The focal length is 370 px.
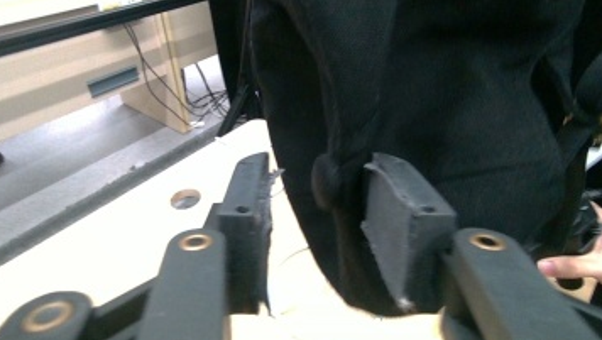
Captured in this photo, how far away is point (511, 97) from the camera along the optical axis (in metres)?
0.16

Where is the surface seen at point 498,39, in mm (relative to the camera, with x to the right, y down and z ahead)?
(82, -55, 156)

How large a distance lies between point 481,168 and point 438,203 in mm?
93

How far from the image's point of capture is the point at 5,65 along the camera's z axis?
1.10m

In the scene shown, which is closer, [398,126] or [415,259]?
[415,259]

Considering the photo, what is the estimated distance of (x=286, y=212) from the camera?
53.3 centimetres

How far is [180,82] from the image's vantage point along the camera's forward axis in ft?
5.40

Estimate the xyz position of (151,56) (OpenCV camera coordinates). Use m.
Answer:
(-0.624, -0.472, 1.487)

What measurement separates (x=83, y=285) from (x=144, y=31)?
49.63 inches

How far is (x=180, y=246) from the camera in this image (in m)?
0.07

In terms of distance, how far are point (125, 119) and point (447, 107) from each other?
1.96 m

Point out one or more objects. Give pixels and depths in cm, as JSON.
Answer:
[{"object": "cap", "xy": [448, 70], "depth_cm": 15.8}]

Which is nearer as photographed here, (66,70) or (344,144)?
(344,144)

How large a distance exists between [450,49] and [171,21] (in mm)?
1578

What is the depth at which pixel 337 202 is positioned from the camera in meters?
0.12

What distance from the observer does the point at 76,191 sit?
1.43m

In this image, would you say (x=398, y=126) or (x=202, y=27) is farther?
(x=202, y=27)

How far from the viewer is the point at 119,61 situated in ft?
4.56
